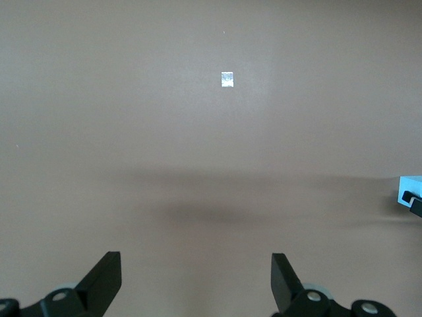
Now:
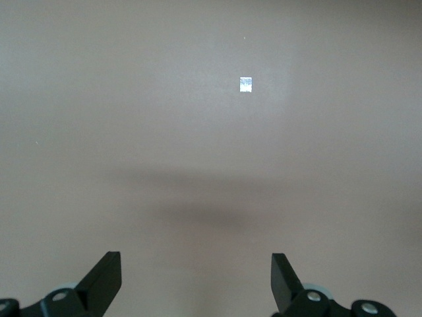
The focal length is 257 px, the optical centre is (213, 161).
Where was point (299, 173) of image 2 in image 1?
[284, 166]
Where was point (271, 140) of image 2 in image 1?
[255, 134]
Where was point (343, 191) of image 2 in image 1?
[329, 183]
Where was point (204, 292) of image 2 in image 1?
[195, 290]
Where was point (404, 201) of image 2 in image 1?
[389, 191]
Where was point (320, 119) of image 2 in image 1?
[303, 111]
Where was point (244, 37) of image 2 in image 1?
[224, 32]
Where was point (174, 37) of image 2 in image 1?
[153, 34]
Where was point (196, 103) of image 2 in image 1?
[178, 100]
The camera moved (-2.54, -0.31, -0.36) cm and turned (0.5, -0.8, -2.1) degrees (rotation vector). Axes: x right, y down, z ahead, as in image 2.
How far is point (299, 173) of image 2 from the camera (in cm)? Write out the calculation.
Same point in image 1: (284, 166)
Lens distortion: small
Corrected for the turn = (284, 166) rotated by (-0.5, 0.8, 2.1) degrees = (288, 171)
Disparity in x = 288 - 299 = -11 px
Pixels from centre = 288 - 213 = 75 px
Depth = (focal length · move right - pixels from centre · move ahead) / disparity = (257 · (-2.54) - 75 · (-0.36)) / (-11) = (-652.78 - (-27)) / (-11) = -625.78 / (-11) = 56.9 cm
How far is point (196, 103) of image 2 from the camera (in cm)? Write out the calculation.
Same point in image 1: (178, 100)
Lens distortion: small
Corrected for the turn = (178, 100) rotated by (-0.5, 0.8, 2.1) degrees = (184, 101)
Disparity in x = 184 - 196 = -12 px
Pixels from centre = 184 - 213 = -29 px
Depth = (focal length · move right - pixels from centre · move ahead) / disparity = (257 · (-2.54) - (-29) · (-0.36)) / (-12) = (-652.78 - 10.44) / (-12) = -663.22 / (-12) = 55.3 cm
